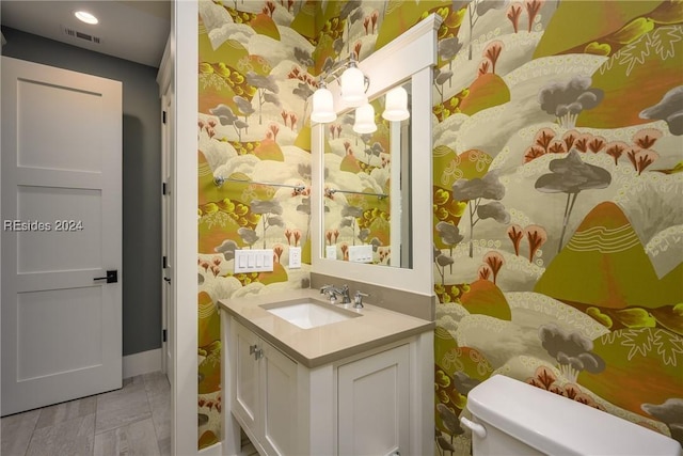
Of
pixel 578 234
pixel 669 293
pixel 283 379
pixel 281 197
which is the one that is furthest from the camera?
pixel 281 197

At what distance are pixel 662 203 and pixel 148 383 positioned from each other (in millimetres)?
3172

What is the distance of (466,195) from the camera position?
1149mm

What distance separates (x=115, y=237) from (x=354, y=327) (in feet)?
7.05

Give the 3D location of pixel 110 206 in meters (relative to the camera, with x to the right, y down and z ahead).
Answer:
(-1.76, -0.16, 2.30)

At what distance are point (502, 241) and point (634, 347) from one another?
0.43 m

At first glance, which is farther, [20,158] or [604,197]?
[20,158]

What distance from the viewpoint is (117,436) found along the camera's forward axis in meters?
1.81

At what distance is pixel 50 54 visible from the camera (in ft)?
7.47

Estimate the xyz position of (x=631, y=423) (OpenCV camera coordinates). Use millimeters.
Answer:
(739, 498, 772)

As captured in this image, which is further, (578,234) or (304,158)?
(304,158)

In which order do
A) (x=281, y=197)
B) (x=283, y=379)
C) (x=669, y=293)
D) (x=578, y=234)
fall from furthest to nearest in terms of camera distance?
(x=281, y=197) > (x=283, y=379) > (x=578, y=234) > (x=669, y=293)

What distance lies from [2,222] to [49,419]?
51.5 inches

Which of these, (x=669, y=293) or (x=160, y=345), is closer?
(x=669, y=293)

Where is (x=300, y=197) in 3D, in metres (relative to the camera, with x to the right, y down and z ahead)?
(-0.26, -0.19, 1.88)

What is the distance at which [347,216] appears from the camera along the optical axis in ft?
5.59

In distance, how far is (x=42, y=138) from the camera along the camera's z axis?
210 cm

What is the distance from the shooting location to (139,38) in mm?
2268

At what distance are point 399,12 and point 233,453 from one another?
2308 millimetres

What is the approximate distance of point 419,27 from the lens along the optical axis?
49.6 inches

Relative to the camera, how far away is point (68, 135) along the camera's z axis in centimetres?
218

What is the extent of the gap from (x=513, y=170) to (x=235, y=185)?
4.35 feet

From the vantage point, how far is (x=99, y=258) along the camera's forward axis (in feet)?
7.49
